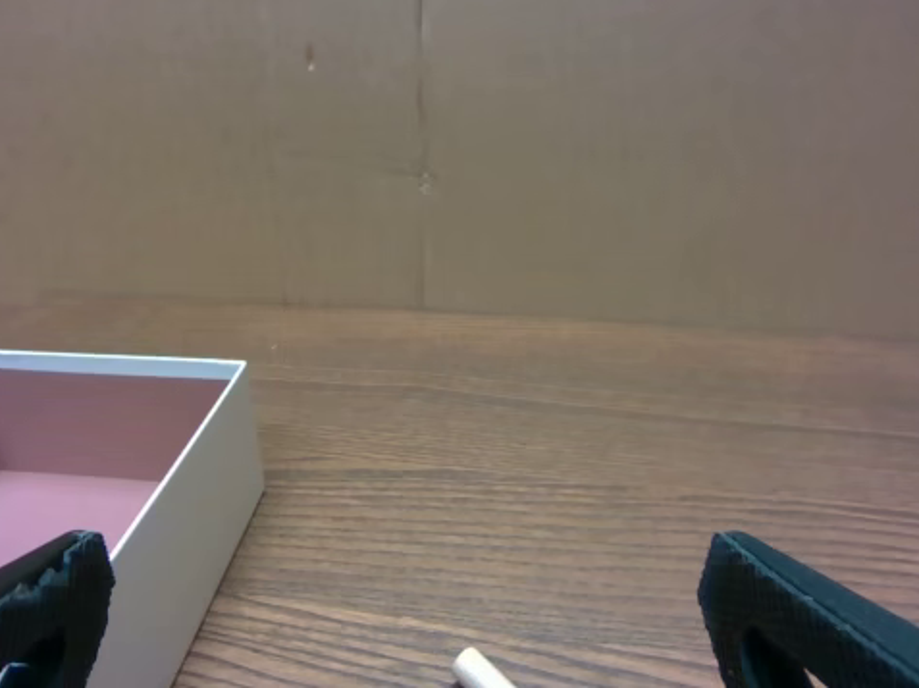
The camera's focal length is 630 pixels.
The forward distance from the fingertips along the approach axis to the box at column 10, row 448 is 26 cm.
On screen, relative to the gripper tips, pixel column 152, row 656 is lower.
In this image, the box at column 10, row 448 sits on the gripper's left.
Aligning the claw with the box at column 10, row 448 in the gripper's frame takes 25 cm to the left and 16 cm down.
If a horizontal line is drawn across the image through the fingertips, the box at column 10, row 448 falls above it.
